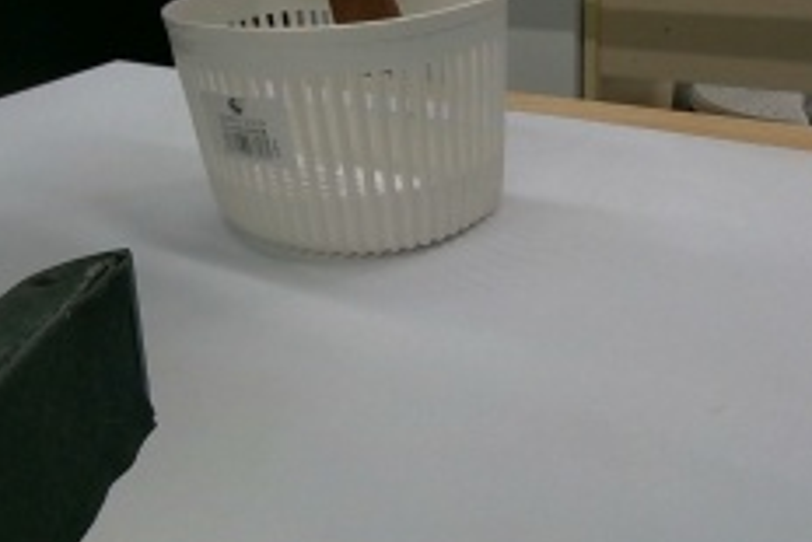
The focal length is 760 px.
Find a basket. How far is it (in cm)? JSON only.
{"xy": [348, 113], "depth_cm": 29.7}
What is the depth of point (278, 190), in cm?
31.8
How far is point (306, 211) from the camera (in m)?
0.317
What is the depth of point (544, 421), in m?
0.229
